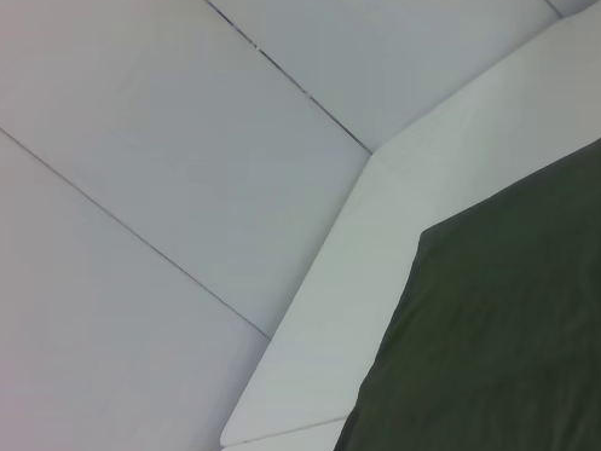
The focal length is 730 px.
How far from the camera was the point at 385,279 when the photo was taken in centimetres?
86.0

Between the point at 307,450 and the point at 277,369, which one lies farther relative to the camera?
the point at 277,369

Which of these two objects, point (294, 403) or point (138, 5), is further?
point (138, 5)

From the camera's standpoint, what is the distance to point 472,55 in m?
1.064

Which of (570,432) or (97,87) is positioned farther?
(97,87)

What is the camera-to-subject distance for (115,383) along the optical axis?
3.055 ft

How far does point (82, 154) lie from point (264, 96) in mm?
310

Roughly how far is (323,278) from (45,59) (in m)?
0.474

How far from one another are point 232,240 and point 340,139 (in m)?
0.279

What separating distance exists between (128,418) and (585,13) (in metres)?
0.768

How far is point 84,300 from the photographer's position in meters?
0.939

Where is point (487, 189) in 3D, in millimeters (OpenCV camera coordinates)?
(206, -40, 805)

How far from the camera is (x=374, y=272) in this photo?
35.65 inches

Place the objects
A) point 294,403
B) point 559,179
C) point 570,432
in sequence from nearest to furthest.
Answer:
1. point 570,432
2. point 559,179
3. point 294,403

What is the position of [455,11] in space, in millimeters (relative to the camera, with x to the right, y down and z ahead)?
(213, -294, 1018)

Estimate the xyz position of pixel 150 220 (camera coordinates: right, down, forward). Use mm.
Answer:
(-206, -7, 1013)

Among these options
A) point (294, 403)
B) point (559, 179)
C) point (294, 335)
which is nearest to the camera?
point (559, 179)

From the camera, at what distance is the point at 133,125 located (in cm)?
102.9

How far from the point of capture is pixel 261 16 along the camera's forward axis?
3.649ft

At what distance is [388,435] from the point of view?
0.617 metres

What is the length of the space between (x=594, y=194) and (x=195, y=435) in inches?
23.62

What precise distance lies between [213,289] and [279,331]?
0.371 feet

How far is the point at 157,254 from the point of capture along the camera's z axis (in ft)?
3.311
